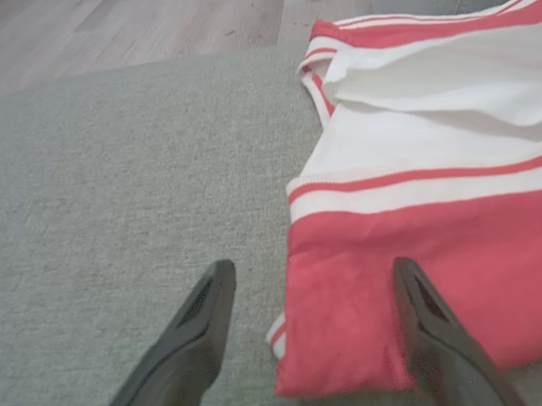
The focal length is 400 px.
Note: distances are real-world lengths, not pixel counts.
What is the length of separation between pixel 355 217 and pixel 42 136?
0.198 metres

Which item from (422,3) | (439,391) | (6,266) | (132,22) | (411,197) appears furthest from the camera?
(132,22)

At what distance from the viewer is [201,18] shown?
1.336 m

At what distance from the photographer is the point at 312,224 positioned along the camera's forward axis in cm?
10.8

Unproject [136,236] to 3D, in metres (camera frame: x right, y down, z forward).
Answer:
(-0.050, 0.012, 0.151)

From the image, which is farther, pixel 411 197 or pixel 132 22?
pixel 132 22

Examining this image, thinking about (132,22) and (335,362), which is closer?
(335,362)

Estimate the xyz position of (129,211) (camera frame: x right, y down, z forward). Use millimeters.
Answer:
(-55, 4, 162)

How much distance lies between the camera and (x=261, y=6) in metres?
1.338

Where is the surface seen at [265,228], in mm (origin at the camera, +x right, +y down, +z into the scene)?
(-2, 9, 138)

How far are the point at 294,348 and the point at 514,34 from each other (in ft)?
0.421

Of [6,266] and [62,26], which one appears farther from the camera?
[62,26]

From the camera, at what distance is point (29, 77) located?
1.245m

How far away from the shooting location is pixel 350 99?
15.9 centimetres

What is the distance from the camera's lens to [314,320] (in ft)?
0.311

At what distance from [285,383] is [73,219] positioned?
12.0cm

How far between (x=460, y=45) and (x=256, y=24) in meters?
1.199

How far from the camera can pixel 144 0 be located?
155.0 cm

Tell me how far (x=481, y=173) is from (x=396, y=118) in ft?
0.144

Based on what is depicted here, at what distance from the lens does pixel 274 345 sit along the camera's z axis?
0.103m

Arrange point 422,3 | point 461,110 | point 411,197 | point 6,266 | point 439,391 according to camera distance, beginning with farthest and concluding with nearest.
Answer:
point 422,3, point 6,266, point 461,110, point 411,197, point 439,391

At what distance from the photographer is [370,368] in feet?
0.286

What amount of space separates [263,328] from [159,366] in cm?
4.2
